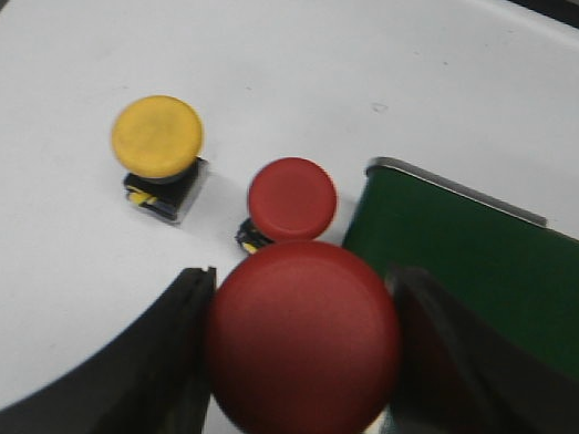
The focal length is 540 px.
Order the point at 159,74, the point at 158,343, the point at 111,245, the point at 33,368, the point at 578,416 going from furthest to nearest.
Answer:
1. the point at 159,74
2. the point at 111,245
3. the point at 33,368
4. the point at 158,343
5. the point at 578,416

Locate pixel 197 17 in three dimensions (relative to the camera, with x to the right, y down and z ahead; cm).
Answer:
(-5.8, -12.6, 33.6)

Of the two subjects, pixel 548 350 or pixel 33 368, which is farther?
pixel 33 368

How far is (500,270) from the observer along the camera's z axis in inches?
9.17

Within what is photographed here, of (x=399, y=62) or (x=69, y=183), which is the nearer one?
(x=69, y=183)

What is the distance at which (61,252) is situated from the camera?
28.6 cm

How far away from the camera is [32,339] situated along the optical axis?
273mm

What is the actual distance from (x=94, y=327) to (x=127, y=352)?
8.20 inches

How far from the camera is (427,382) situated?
0.10 m

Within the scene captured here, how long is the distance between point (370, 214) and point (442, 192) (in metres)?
0.03

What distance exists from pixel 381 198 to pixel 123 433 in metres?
0.18

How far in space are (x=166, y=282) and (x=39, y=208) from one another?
78 millimetres

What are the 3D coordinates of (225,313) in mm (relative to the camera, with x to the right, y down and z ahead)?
(-12, 18, 106)

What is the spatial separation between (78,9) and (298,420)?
0.31m

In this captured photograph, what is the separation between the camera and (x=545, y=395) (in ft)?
0.24

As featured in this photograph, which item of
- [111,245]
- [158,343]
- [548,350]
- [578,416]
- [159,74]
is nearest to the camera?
[578,416]

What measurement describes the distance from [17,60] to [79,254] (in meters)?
0.12

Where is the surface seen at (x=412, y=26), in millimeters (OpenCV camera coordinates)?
(81, -126, 349)

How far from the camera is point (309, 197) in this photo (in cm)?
22.9

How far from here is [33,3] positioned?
327mm

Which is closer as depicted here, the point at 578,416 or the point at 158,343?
the point at 578,416

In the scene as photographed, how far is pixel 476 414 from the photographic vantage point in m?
0.08

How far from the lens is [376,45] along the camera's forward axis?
1.122ft
